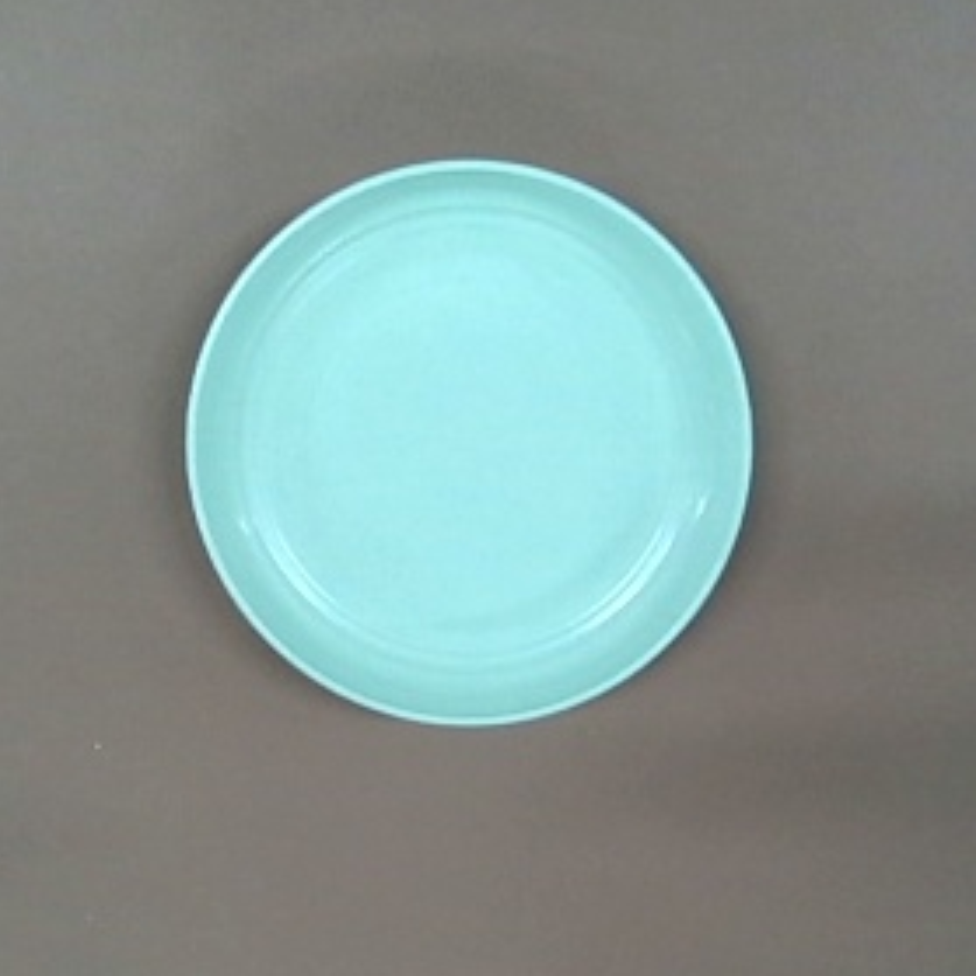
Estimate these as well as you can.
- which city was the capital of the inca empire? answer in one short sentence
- cusco was the capital of the inca empire.
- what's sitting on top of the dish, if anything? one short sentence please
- nothing is on it, it's empty.
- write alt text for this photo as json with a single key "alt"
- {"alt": "a round mint-green plate seen from above on a plain grey-brown surface"}
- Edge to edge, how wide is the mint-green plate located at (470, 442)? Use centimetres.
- Measured across, the mint-green plate located at (470, 442) comes to 20 cm.
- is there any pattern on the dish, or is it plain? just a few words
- plain, no pattern
